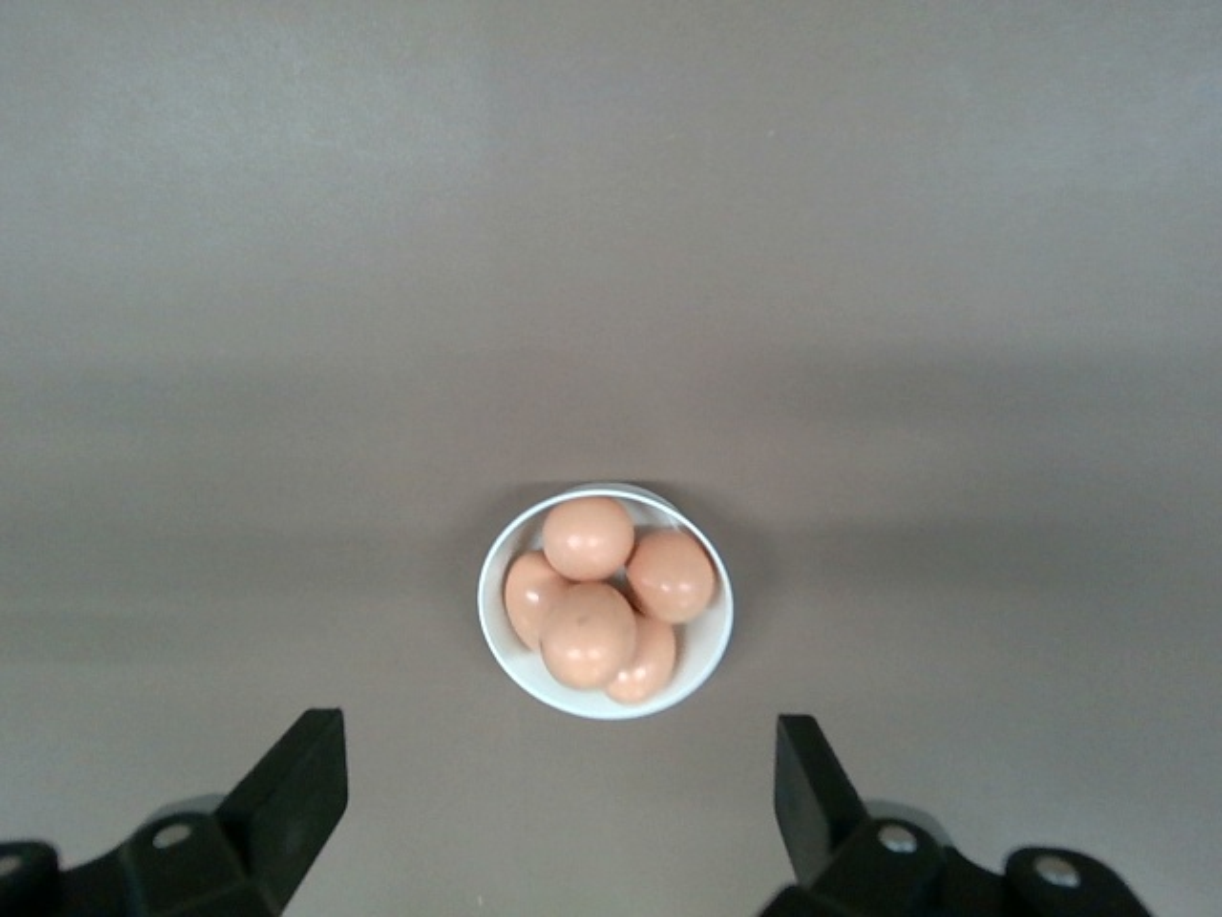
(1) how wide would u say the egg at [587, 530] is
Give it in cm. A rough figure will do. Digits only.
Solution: 4
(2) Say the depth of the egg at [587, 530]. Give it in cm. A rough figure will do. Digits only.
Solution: 33
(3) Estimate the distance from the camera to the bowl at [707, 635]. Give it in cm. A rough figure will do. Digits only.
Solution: 36
